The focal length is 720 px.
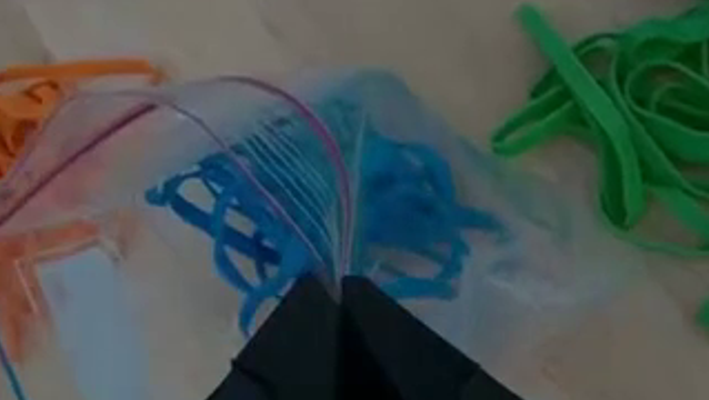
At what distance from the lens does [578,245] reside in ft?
0.773

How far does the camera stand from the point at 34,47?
0.322 metres

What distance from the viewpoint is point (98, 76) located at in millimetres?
304

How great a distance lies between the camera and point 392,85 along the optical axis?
0.853ft

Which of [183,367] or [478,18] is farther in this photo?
[183,367]

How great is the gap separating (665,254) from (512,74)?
0.072 metres

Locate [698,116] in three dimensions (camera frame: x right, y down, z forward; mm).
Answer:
(95, -24, 215)

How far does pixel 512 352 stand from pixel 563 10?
4.37 inches

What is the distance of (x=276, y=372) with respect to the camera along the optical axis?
0.072 metres

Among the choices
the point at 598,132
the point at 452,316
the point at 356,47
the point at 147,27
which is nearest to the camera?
the point at 598,132

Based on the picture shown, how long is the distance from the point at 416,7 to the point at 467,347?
0.118m

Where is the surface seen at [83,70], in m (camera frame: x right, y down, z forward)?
(-0.120, -0.058, 0.307)

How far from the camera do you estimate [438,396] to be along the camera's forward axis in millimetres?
68

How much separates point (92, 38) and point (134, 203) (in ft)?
0.259

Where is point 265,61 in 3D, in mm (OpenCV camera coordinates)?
(-35, -54, 279)

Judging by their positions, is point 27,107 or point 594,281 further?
point 27,107

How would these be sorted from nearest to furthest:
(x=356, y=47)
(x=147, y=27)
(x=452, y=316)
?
(x=452, y=316) < (x=356, y=47) < (x=147, y=27)

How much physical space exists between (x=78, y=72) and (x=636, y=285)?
234 millimetres

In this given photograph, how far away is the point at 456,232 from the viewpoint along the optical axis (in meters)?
0.241

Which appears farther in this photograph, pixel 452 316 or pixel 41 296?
pixel 41 296

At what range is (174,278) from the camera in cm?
28.7

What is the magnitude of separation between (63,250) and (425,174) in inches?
6.57

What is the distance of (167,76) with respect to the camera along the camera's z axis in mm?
294
